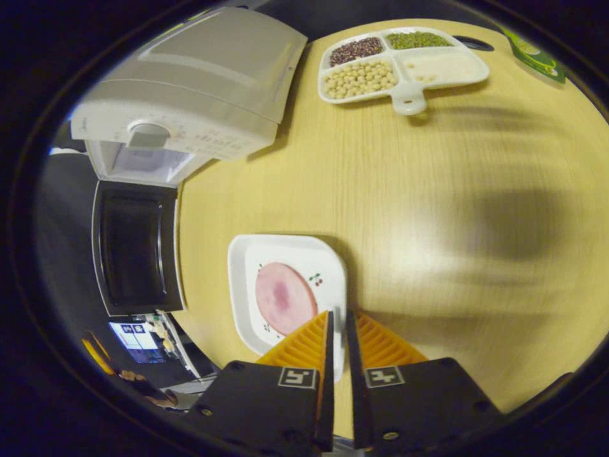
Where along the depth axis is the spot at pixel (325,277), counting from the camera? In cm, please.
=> 15.4
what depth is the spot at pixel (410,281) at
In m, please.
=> 0.113
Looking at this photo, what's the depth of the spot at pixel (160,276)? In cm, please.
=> 40.4
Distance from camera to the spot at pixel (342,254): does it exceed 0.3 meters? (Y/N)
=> N
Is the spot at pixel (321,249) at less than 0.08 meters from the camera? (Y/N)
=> N
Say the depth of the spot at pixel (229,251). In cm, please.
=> 21.4
